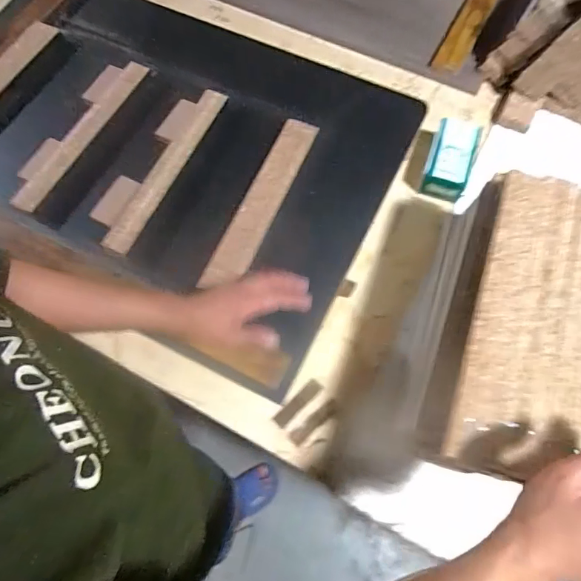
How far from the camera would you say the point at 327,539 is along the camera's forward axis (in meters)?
1.162

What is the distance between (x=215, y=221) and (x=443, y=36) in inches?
21.05

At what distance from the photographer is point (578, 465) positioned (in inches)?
11.28

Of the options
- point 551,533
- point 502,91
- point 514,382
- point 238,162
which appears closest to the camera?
point 551,533

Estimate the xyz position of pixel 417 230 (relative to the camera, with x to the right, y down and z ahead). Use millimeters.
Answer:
(190, -89, 650)

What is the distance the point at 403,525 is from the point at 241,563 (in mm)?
792

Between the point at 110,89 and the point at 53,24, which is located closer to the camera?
the point at 110,89

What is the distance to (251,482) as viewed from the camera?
49.38 inches

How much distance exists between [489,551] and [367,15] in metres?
0.858

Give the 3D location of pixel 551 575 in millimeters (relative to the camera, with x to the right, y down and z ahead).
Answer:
(167, 182, 275)

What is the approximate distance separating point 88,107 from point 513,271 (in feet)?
2.216

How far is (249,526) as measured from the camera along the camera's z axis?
117.8 cm

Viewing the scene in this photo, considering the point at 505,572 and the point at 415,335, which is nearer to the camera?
the point at 505,572

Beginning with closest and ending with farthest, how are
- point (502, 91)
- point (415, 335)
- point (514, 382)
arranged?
point (514, 382), point (415, 335), point (502, 91)

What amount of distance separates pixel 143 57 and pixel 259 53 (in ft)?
0.663

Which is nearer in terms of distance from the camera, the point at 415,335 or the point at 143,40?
the point at 415,335

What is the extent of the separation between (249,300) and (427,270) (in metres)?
0.276

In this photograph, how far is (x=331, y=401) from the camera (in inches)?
21.99

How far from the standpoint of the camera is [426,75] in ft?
2.510

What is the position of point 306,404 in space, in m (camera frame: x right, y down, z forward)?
(0.021, 0.147, 0.557)

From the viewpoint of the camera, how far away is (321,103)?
0.736 m

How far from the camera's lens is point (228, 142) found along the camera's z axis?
676 mm

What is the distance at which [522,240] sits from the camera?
439 millimetres
